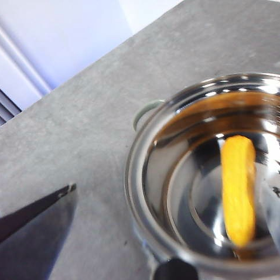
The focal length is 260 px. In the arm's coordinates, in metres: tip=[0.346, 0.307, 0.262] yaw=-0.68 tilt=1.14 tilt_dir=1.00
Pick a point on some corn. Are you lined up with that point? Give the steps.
Corn: pixel (238, 188)
Spot straight below the gripper: (201, 262)
Offset right in the image ≈ 0.042 m
Offset up in the image ≈ 0.091 m
Image right, in the arm's axes = (cos(yaw), sin(yaw)) = (cos(-0.68), sin(-0.68)) = (0.778, -0.629)
Image up, in the arm's axes = (-sin(yaw), cos(yaw)) = (0.629, 0.778)
Move = offset right · image right + offset up · image up = 0.042 · (0.778, -0.629) + 0.091 · (0.629, 0.778) = (0.090, 0.044) m
Goal = tip + move = (0.346, 0.307) + (0.090, 0.044) = (0.436, 0.351) m
Length of the move = √(0.090² + 0.044²) = 0.100 m
Lined up (within 0.02 m)? 0.100 ≥ 0.02, so no
